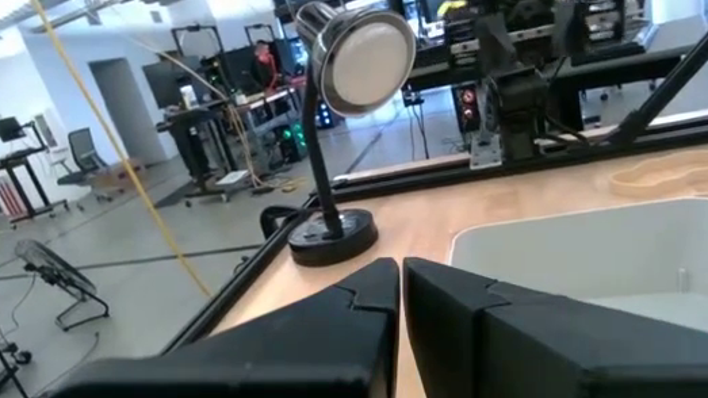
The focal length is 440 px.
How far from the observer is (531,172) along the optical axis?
68.6cm

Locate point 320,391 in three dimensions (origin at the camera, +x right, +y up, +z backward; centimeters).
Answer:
(-0.3, -1.8, -4.0)

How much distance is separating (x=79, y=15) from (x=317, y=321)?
5.921 m

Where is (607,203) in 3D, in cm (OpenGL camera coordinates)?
(30.5, -0.6, -52.5)

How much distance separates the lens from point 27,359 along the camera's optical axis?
2343mm

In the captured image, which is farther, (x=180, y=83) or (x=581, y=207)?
(x=180, y=83)

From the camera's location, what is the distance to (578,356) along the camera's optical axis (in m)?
0.049

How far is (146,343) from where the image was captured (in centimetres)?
220.3

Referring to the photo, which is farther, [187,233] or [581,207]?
[187,233]

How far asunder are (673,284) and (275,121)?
14.760ft

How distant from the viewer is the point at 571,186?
1.959 ft

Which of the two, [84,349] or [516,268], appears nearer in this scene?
[516,268]

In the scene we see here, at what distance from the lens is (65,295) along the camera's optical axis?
308.5 cm

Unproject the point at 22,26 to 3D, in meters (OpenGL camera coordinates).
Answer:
(-3.789, 1.971, -4.941)

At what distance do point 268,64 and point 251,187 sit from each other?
4.195 ft

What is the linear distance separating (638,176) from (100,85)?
5.753 m

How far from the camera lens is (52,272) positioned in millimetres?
2643

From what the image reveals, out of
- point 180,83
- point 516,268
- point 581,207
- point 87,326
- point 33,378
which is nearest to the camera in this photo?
point 516,268

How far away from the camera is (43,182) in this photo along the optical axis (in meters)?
5.070

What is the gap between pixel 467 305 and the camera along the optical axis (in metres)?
0.071

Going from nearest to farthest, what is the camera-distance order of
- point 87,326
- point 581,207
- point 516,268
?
point 516,268
point 581,207
point 87,326

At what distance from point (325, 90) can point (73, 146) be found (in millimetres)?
5720

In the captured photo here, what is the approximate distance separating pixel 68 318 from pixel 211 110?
219.4cm
